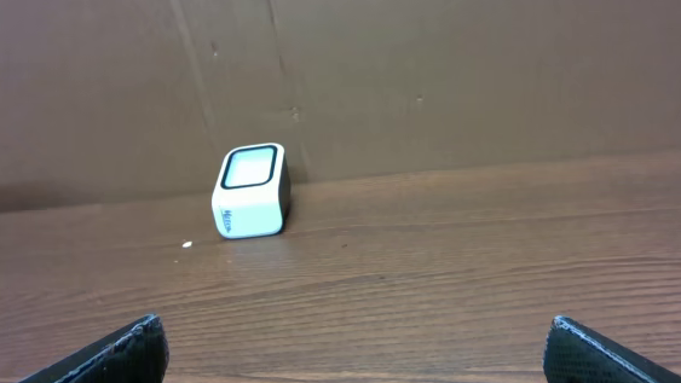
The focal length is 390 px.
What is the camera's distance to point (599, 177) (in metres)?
0.517

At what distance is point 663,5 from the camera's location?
1.588 feet

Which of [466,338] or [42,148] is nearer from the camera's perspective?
[466,338]

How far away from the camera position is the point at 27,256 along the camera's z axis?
1.927ft

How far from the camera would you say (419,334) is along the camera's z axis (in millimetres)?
329

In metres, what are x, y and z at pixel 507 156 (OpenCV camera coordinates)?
(0.259, -0.054, 0.599)

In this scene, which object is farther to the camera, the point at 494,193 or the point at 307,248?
the point at 494,193

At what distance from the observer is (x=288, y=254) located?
0.476 m

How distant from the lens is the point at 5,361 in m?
0.388

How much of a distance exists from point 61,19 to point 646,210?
2.785ft

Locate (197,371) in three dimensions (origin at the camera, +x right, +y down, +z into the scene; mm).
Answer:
(-121, 153, 334)

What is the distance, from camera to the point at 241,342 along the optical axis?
356mm

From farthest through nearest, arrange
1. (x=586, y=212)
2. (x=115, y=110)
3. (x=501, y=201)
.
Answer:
1. (x=115, y=110)
2. (x=501, y=201)
3. (x=586, y=212)

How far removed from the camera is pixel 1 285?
52.5 centimetres

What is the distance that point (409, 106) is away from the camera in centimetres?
59.0

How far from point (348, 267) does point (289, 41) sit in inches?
13.62

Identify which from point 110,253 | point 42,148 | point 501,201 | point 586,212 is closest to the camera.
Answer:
point 586,212

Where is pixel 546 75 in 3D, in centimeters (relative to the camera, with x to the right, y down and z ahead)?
(29.0, -16.4, 54.1)

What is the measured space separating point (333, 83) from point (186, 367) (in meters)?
0.422

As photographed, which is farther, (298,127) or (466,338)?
(298,127)

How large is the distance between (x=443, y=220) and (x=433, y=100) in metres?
0.197

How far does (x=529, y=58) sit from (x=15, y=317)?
0.717 m

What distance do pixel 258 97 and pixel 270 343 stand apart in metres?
0.397
